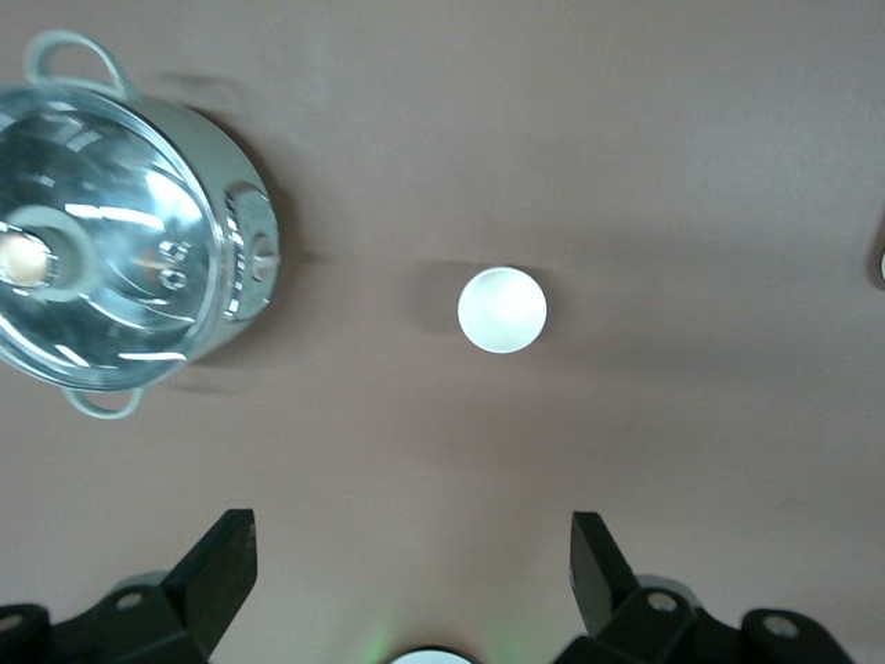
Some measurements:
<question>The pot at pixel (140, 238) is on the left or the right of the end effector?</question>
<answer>left</answer>
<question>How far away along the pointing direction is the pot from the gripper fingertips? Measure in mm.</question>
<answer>335 millimeters</answer>
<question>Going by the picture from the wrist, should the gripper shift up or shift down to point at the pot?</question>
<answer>up</answer>
